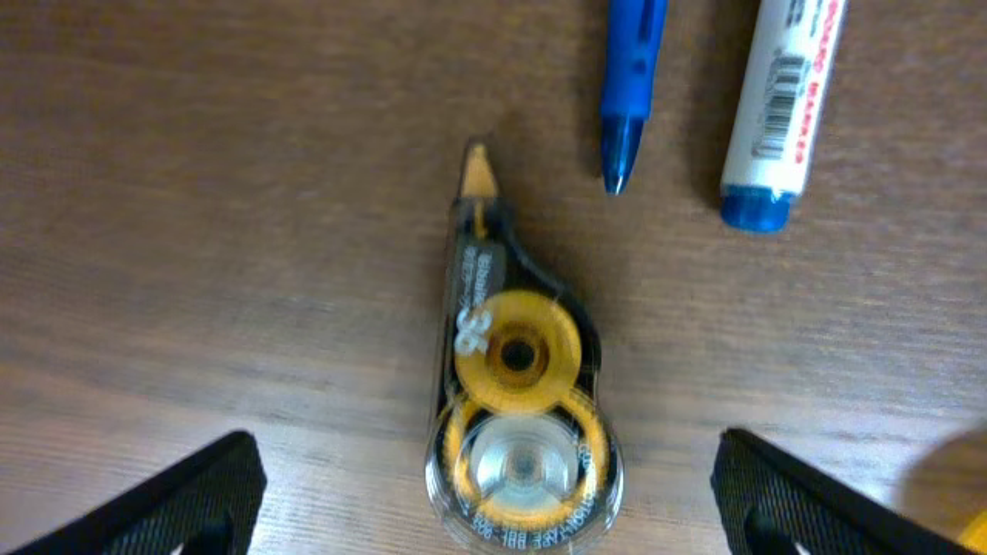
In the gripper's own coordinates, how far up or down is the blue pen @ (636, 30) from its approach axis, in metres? up: 0.073 m
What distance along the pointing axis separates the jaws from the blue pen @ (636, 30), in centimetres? approximately 4.9 cm
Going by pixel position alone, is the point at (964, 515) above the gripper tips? no
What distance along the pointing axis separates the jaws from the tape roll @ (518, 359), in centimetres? approximately 2.5 cm
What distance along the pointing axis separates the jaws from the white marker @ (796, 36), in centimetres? approximately 4.0 cm
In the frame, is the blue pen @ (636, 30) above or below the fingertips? above
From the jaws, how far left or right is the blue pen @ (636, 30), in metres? right: 0.031 m
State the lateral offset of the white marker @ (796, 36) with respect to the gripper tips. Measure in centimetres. right: 6.1 cm
